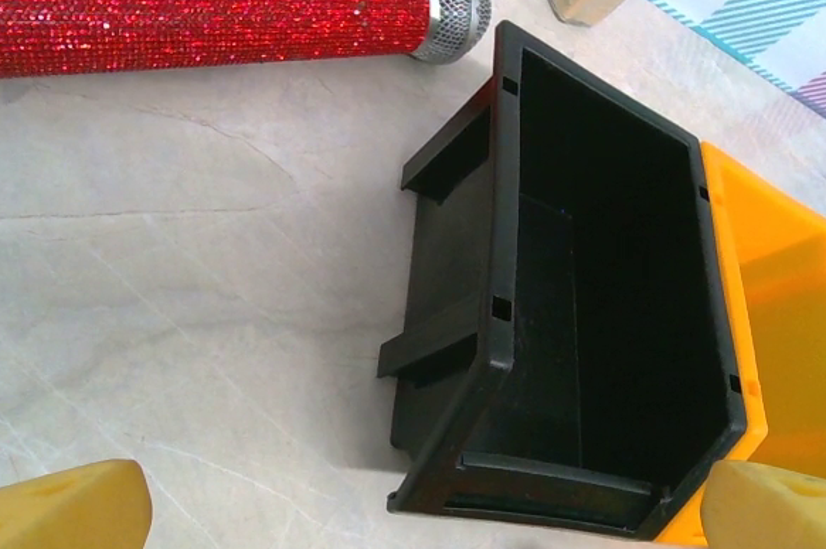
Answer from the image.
**If this photo were printed and then turned round through a full circle, which side would the glittery red microphone be on, left or right?**
Left

**If you faced the camera, which of your ears, right or left, would be farther from the black bin at pixel x=563, y=362?**
Right

**On which side of the glittery red microphone, left or right as the camera sees it, should a brace go so it doesn't tip when the gripper pulls it sideways?**
Right

